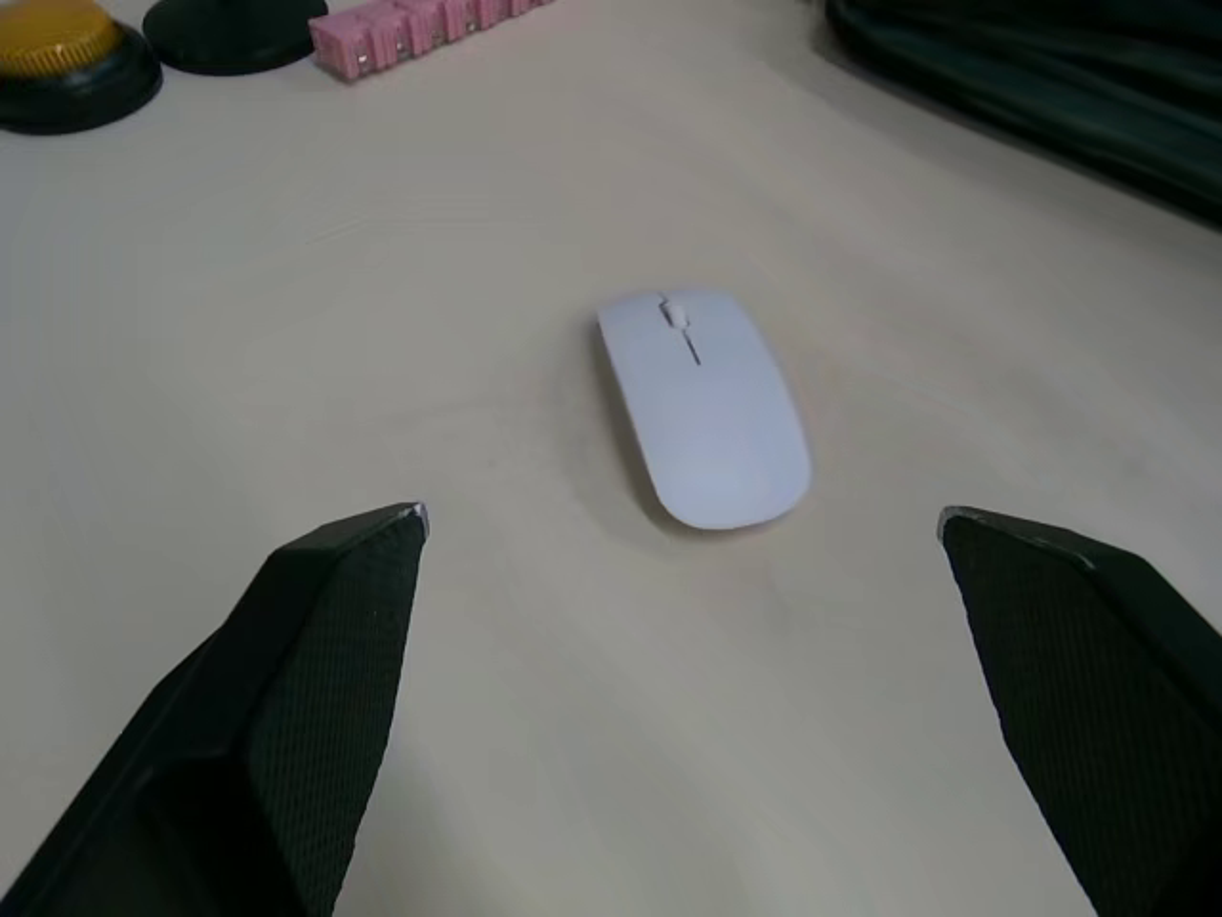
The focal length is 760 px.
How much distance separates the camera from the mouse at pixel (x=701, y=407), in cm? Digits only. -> 26.0
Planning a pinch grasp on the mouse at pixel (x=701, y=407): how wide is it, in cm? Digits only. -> 5.7
